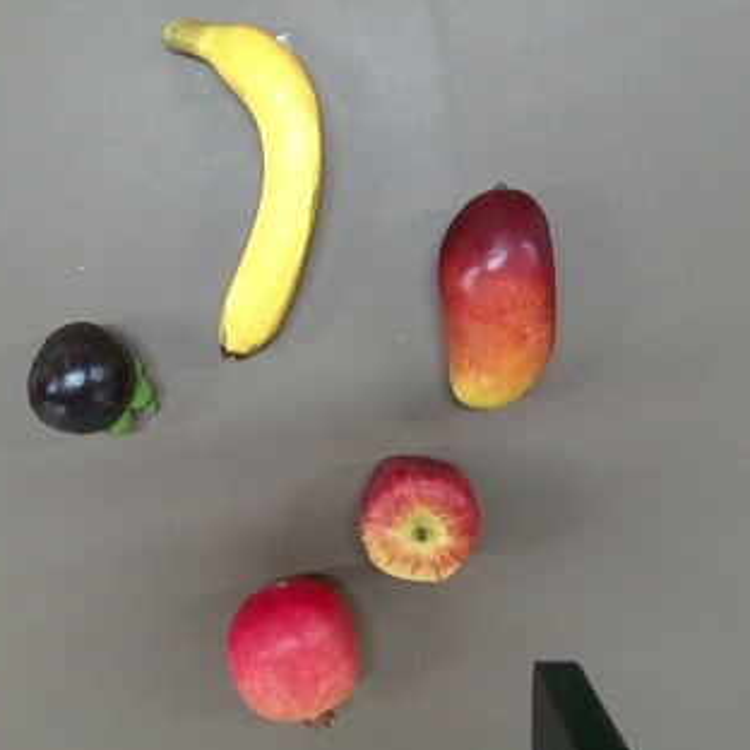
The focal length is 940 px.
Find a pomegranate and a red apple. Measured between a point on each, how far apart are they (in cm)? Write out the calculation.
Pomegranate: pixel (292, 650), depth ≈ 51.3 cm
Red apple: pixel (419, 515), depth ≈ 49.8 cm
Gap in the image plane ≈ 10.3 cm
Depth gap = 51.3 - 49.8 = 1.5 cm
Total distance = sqrt(gap in the image plane^2 + depth gap^2) = sqrt(10.3^2 + 1.5^2) = 10.4 cm
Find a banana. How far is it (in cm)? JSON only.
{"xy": [263, 73], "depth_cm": 50.4}
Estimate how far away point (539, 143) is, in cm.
53.4
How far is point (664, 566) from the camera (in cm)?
56.5
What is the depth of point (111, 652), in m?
0.58
